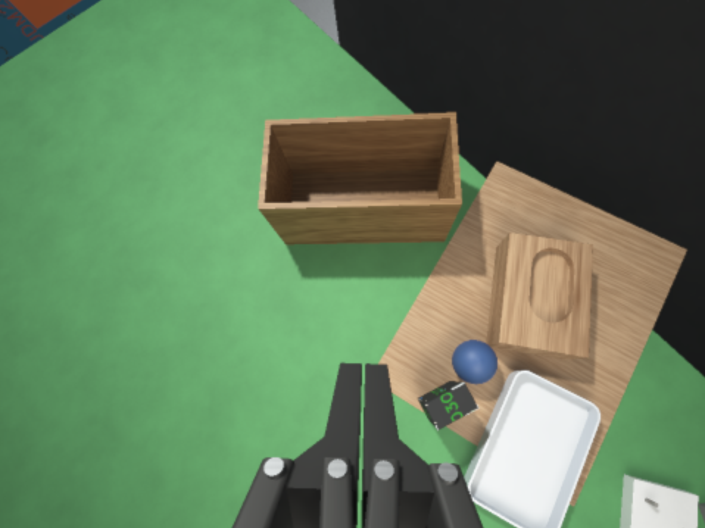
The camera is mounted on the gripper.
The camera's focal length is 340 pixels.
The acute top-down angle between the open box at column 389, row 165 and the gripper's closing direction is 1 degree.
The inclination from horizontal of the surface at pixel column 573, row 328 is 0 degrees.
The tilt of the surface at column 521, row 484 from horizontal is 0 degrees.
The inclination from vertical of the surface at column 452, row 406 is 90 degrees.
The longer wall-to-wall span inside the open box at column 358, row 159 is 9.1 in.
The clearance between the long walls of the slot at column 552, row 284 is 2.1 in.
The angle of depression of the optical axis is 71 degrees.
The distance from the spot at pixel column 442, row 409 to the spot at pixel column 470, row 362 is 2.9 in.
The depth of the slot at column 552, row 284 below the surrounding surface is 0.5 in.
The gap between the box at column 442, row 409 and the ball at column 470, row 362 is 0.3 in.
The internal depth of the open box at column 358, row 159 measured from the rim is 4.4 in.
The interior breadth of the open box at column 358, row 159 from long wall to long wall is 4.4 in.
